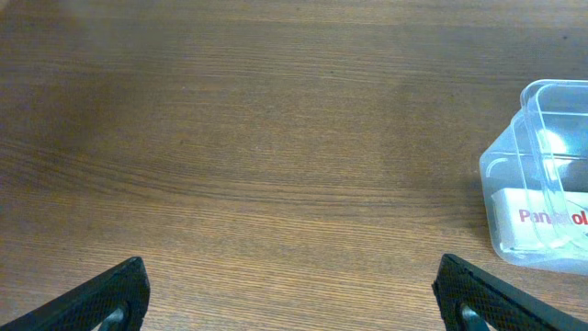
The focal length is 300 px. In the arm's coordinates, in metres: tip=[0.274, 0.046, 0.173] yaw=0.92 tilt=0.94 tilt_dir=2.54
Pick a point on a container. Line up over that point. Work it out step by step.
Container: at (534, 162)
Spot straight below the gripper: (308, 302)
Gap right in the picture ≈ 0.165 m
Gap up in the picture ≈ 0.087 m
Picture right, in the arm's axes = (cos(yaw), sin(yaw)) = (cos(0.92), sin(0.92)) = (0.606, 0.796)
Picture up, in the arm's axes = (-sin(yaw), cos(yaw)) = (-0.796, 0.606)
Move = gap right * picture right + gap up * picture up = 0.165 * (0.606, 0.796) + 0.087 * (-0.796, 0.606) = (0.031, 0.184) m
Target = tip + move = (0.274, 0.046) + (0.031, 0.184) = (0.305, 0.230) m
Distance to move = sqrt(0.031^2 + 0.184^2) = 0.187 m
Already lined up (within 0.02 m)? 0.187 >= 0.02, so no
